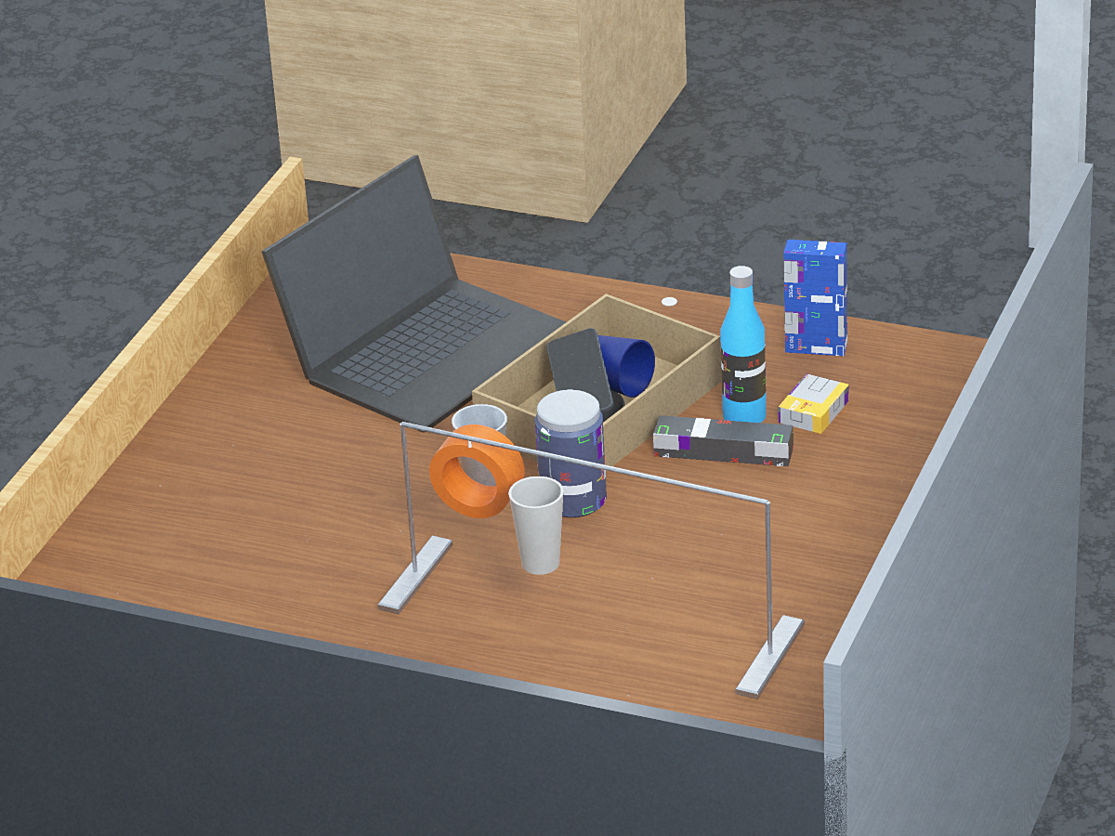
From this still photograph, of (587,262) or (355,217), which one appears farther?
(587,262)

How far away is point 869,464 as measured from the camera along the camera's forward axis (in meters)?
4.802

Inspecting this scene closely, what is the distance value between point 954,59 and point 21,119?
188.0cm

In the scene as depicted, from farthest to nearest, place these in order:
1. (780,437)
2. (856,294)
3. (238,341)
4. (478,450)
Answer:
(856,294) → (238,341) → (780,437) → (478,450)

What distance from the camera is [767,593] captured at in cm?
439.9

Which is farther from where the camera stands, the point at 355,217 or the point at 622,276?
the point at 622,276

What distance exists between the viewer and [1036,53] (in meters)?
6.346

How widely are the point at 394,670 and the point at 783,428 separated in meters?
0.832

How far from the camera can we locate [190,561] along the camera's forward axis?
469.4cm

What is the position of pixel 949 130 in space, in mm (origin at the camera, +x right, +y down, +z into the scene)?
(763, -560, 6953)

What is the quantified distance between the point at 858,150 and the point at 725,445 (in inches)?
86.49

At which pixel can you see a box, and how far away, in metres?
[813, 403], 4.880 metres

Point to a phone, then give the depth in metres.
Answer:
(581,366), 4.881 metres

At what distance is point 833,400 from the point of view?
4.884 meters

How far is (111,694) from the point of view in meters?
4.411

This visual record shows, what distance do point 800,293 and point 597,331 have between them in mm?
296

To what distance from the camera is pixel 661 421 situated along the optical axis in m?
4.845

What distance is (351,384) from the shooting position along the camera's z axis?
5006 millimetres

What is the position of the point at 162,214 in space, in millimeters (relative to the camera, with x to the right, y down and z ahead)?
(-757, -390, 6834)
